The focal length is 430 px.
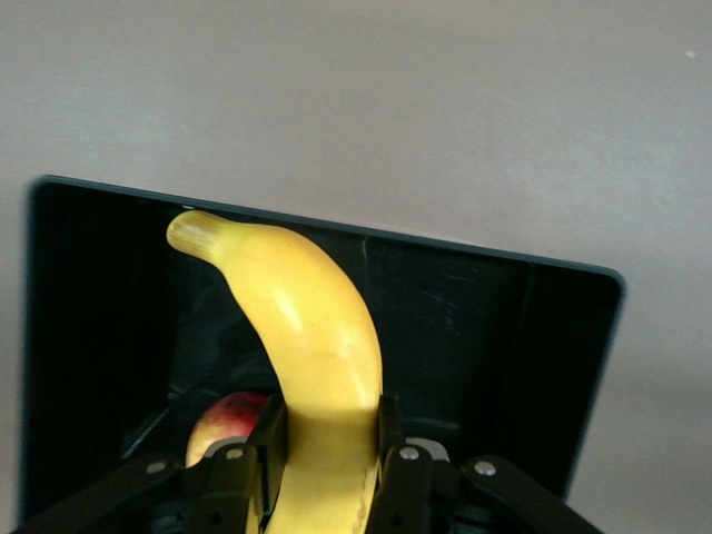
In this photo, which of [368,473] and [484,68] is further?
[484,68]

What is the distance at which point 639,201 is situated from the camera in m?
0.317

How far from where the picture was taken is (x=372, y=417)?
0.145 metres

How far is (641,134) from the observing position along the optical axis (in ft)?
1.013

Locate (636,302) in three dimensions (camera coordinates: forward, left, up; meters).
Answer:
(0.332, -0.215, -0.023)

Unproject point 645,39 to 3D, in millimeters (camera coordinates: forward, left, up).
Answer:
(297, -199, 162)

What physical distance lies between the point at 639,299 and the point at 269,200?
0.960 ft

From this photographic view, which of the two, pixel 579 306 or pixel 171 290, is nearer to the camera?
pixel 579 306

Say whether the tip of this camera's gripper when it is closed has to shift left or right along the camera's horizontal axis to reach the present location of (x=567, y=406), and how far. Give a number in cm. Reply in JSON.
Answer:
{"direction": "right", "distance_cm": 13.9}

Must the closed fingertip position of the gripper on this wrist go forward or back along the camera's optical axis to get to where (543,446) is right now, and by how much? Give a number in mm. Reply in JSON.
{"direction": "forward", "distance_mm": 119}

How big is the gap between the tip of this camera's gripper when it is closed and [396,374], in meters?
0.182

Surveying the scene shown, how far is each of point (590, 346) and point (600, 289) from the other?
0.034m

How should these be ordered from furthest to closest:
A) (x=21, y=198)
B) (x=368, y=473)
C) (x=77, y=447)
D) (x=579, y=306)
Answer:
(x=21, y=198), (x=77, y=447), (x=579, y=306), (x=368, y=473)

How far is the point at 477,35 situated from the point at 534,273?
176 mm

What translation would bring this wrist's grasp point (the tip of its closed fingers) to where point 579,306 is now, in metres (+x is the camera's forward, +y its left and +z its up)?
(0.103, -0.147, 0.041)

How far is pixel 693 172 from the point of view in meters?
0.313

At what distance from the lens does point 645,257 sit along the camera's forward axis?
0.325m

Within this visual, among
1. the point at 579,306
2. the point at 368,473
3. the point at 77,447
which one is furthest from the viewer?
the point at 77,447

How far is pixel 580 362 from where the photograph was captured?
260 millimetres

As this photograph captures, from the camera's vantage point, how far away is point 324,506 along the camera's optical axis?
147 millimetres

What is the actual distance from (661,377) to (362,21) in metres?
0.355

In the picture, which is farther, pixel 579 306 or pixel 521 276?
pixel 521 276

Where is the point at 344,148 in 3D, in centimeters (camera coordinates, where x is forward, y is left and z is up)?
(31.2, 1.1, 8.9)

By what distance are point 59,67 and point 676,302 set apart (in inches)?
19.31

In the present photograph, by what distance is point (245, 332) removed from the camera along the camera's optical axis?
1.102ft

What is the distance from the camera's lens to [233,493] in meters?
0.095

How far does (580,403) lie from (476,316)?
9.9 centimetres
